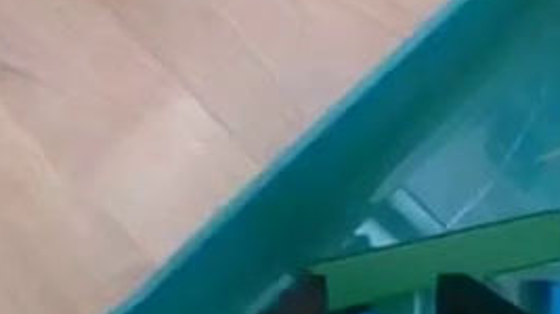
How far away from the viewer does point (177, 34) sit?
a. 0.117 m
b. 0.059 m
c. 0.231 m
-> c
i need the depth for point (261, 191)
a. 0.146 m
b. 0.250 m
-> a
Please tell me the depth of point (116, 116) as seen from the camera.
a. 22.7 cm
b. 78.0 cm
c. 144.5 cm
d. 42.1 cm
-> a
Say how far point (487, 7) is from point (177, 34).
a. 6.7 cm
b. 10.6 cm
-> b
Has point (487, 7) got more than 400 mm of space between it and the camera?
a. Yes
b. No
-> b
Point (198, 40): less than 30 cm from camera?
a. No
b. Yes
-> b
